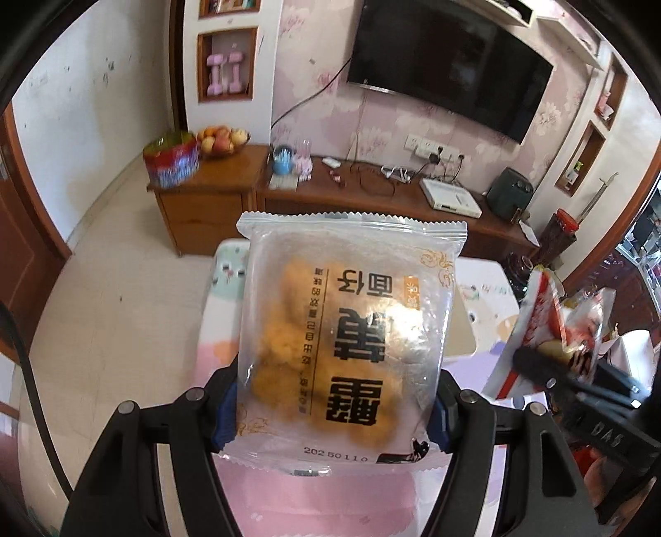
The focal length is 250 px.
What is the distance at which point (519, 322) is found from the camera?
13.5 cm

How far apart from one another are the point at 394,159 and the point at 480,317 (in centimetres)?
114.9

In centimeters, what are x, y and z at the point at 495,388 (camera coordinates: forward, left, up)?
(13.7, -11.5, -7.5)

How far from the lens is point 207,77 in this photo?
2.690ft

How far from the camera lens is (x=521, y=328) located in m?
0.132

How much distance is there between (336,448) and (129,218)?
194.9 cm

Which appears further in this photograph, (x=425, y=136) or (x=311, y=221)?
(x=425, y=136)

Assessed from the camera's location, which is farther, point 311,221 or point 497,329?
point 497,329

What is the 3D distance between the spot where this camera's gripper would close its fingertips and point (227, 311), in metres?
0.301

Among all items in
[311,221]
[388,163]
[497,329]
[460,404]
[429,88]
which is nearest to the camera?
[460,404]

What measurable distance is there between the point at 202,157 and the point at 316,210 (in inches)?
23.91

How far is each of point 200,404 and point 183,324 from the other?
3.723ft

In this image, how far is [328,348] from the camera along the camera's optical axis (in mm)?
75

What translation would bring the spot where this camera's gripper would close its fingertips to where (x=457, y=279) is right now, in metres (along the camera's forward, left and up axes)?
(0.365, -0.275, 0.037)

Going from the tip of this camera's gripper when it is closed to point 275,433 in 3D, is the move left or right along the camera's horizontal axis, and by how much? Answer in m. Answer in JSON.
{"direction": "left", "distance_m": 0.017}

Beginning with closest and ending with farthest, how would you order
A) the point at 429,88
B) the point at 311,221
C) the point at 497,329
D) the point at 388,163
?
the point at 311,221
the point at 497,329
the point at 429,88
the point at 388,163

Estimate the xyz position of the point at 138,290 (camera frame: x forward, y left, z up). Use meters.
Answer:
(1.057, 0.993, -0.054)

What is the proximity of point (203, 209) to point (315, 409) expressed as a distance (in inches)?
43.06

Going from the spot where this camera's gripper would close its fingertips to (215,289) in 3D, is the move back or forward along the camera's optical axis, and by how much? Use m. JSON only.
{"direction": "forward", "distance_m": 0.272}

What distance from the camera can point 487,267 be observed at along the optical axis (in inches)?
21.18

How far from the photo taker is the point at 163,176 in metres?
0.774

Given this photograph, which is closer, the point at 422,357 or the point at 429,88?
the point at 422,357

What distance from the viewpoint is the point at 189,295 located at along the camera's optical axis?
1.093 m

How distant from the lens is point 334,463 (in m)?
0.070

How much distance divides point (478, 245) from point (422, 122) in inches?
29.88

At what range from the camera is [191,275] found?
1.159 m

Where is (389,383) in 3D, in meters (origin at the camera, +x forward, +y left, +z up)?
(0.073, -0.019, -0.032)
